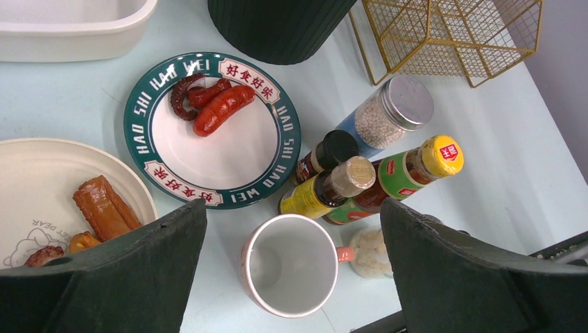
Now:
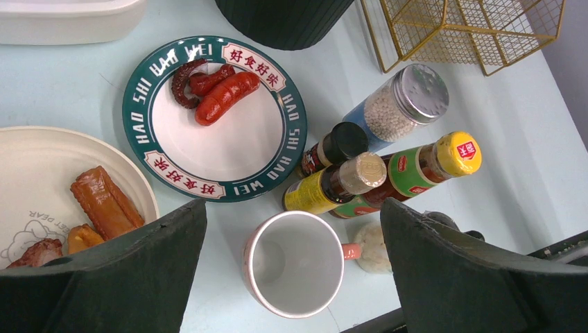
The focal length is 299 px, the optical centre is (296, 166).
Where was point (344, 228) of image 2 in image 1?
[339, 234]
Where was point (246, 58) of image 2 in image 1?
[242, 73]
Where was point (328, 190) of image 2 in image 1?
[321, 194]
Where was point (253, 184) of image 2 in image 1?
[249, 192]
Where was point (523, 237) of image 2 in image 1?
[514, 242]
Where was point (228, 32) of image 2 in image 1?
[224, 48]
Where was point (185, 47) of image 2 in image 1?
[184, 63]
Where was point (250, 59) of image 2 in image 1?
[246, 73]
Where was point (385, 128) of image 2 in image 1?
[374, 136]
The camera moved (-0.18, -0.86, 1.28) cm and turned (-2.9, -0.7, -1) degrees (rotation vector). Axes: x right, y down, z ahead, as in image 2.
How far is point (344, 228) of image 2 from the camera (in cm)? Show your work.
Match in image 1: (339, 234)
Lens distortion: small
Corrected for the turn = (339, 234) rotated by (2.9, 0.7, 1) degrees = (341, 219)
Parallax in y = 219 − 228 = -9 px, too small to triangulate
Depth ≈ 37.2 cm
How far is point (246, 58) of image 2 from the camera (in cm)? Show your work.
Match in image 1: (242, 73)
Lens distortion: small
Corrected for the turn = (242, 73) rotated by (2.9, 0.7, 1) degrees = (247, 55)
Parallax in y = 55 − 58 = -3 px, too small to triangulate
Depth ≈ 37.0 cm
